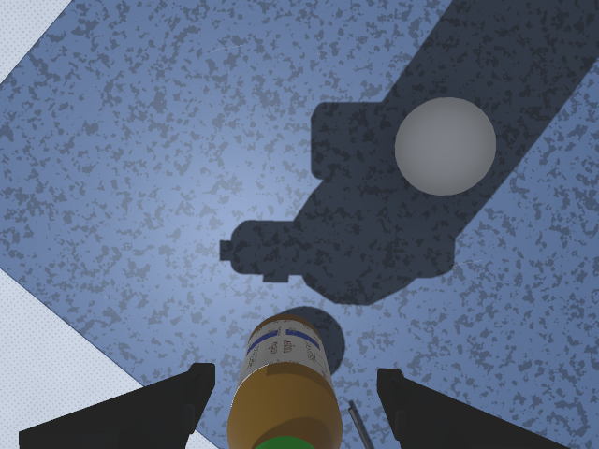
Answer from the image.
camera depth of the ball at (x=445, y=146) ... 242 millimetres
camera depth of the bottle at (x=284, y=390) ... 188 millimetres
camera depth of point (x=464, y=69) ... 295 millimetres
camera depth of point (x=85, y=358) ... 926 millimetres
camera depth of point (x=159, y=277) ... 296 millimetres
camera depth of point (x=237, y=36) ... 289 millimetres
